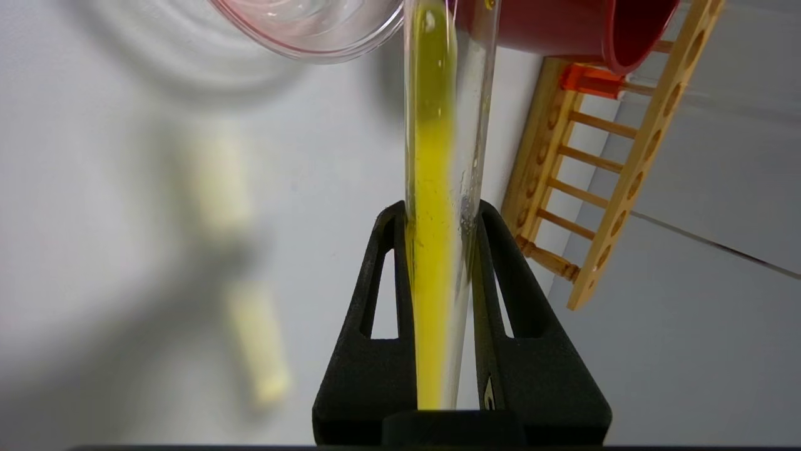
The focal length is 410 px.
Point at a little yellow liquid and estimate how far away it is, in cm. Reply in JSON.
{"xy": [432, 237], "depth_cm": 12.2}
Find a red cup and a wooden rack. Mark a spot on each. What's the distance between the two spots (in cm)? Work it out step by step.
Red cup: at (599, 32), depth: about 14.1 cm
Wooden rack: at (554, 114), depth: about 31.7 cm
Difference in the image plane: about 5.4 cm
Depth difference = 31.7 - 14.1 = 17.6 cm
Total distance = sqrt(difference in the image plane^2 + depth difference^2) = sqrt(5.4^2 + 17.6^2) = 18.4 cm
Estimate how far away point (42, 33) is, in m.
0.103
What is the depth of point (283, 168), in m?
0.175
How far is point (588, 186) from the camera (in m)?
0.503
